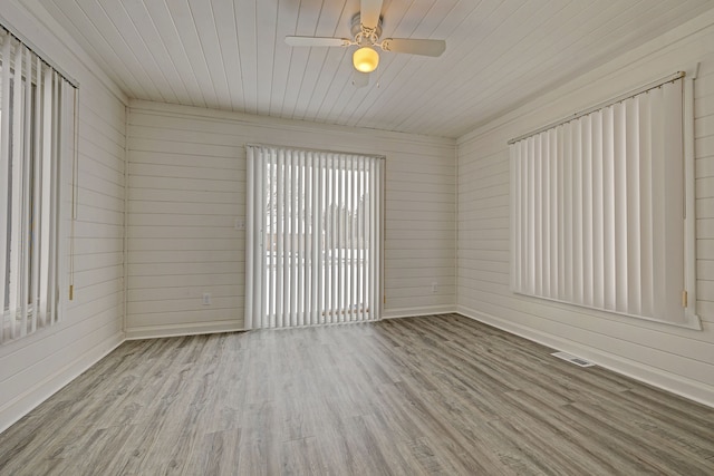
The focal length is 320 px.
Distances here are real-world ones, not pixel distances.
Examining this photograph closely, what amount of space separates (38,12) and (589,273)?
183 inches

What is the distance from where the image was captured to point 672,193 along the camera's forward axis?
233 cm

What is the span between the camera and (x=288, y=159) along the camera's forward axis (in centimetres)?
404

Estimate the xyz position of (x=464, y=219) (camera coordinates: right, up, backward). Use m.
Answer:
(1.59, 0.28, -4.72)

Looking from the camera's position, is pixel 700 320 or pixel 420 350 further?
pixel 420 350

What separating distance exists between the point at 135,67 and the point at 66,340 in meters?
2.37

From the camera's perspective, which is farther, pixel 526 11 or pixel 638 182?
pixel 638 182

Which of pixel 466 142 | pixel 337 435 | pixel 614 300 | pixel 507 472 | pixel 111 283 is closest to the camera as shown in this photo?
pixel 507 472

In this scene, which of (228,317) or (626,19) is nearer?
(626,19)

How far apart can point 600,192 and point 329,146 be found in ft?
9.91

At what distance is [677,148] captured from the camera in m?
2.30

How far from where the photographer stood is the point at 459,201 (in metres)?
4.84

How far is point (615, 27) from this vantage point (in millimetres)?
2279

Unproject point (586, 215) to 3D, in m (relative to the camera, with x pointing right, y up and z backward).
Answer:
(2.12, 0.21, -2.95)

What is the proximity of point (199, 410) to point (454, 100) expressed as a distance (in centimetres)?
370

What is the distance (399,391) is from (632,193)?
7.95 feet

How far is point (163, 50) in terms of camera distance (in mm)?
2594

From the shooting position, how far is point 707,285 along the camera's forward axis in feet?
7.16

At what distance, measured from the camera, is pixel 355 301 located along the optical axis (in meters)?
4.31

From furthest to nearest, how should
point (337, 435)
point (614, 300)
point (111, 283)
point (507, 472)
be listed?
point (111, 283) > point (614, 300) > point (337, 435) > point (507, 472)

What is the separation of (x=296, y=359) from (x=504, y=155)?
3.39 meters

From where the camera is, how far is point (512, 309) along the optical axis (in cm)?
383

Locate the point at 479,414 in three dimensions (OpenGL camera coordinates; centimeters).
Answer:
(79, -114, -206)
